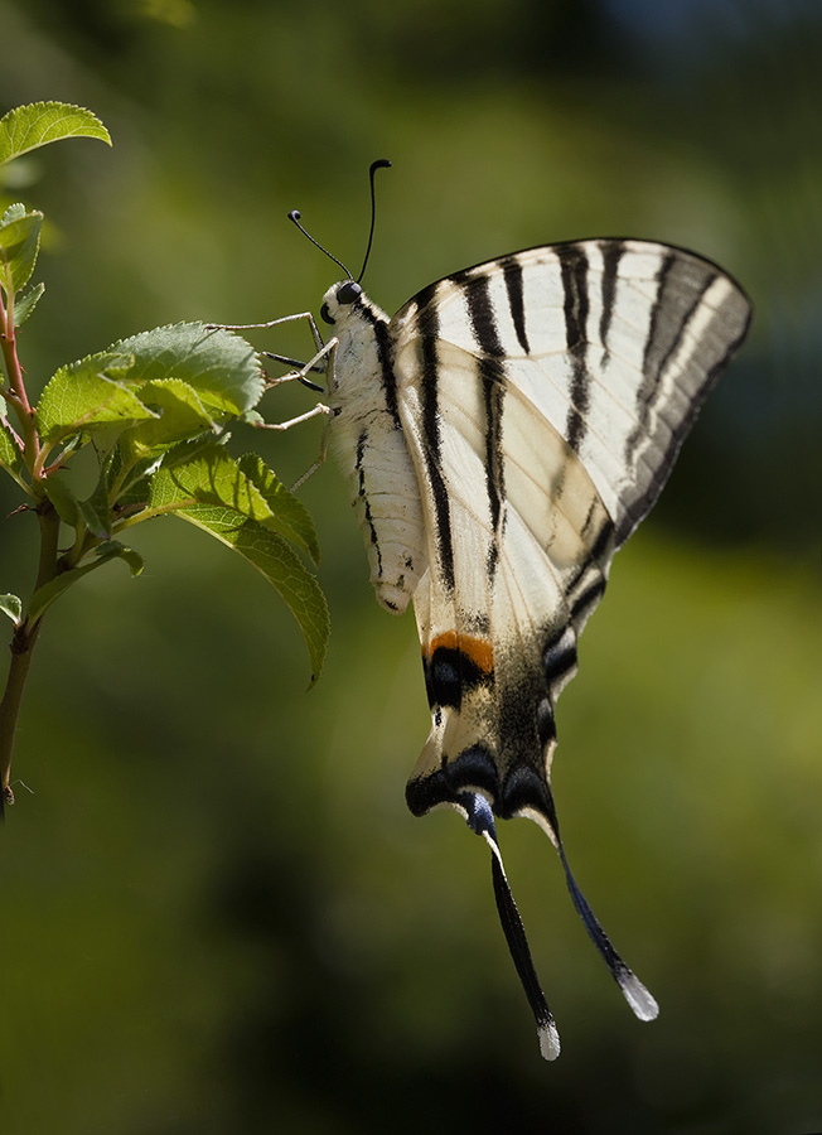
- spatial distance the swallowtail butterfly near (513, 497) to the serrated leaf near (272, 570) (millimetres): 45
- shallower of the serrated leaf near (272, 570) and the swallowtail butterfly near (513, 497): serrated leaf
